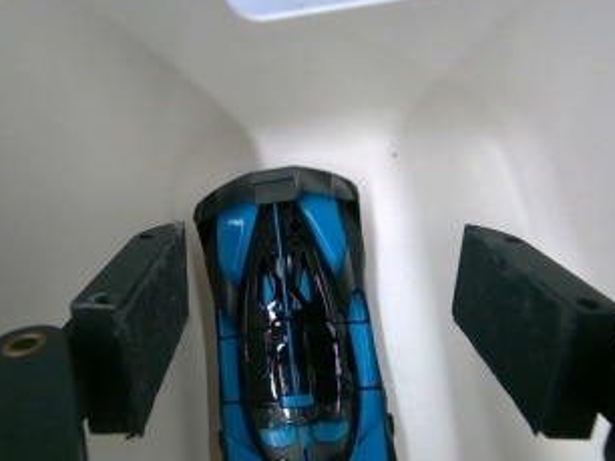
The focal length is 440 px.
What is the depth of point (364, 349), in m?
0.17
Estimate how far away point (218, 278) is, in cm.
18.0
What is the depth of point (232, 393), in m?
0.17
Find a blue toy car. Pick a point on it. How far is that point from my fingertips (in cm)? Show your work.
Where the fingertips would meet: at (313, 244), depth ≈ 11.2 cm
Blue toy car: at (304, 413), depth ≈ 16.1 cm
Ahead = object depth - fingertip depth = 16.1 - 11.2 = 4.9 cm
Right of the fingertips ≈ 0.1 cm
Down from the fingertips ≈ 6.5 cm
Straight-line distance = √(ahead² + right² + down²) = √(4.9² + 0.1² + 6.5²) = 8.1 cm
